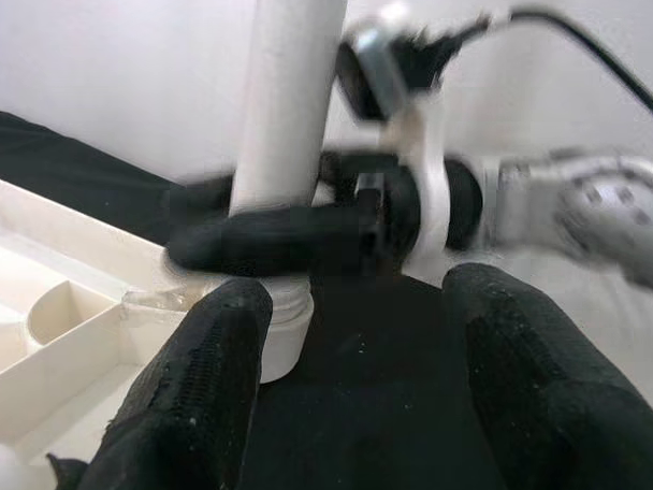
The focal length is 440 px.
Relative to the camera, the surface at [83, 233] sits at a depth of 274 millimeters.
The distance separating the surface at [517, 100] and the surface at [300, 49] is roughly 216 millimeters.
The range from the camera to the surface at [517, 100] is 325 millimeters.
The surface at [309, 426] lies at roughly 221 millimeters from the camera.
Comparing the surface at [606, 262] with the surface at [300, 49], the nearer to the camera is the surface at [300, 49].
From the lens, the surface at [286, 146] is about 191 millimeters away.
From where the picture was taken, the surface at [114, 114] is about 470 millimeters away.
